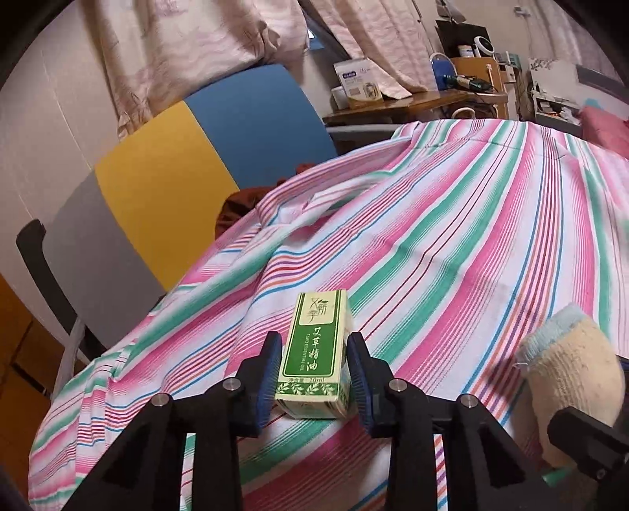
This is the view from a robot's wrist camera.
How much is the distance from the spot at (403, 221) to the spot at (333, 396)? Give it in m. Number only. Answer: 0.178
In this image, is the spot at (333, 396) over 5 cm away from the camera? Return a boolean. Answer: True
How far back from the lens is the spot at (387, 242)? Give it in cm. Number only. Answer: 20.4
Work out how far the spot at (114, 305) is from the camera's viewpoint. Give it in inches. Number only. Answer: 23.6
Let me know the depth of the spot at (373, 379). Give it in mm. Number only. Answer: 82
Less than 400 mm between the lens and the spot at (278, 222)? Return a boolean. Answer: True
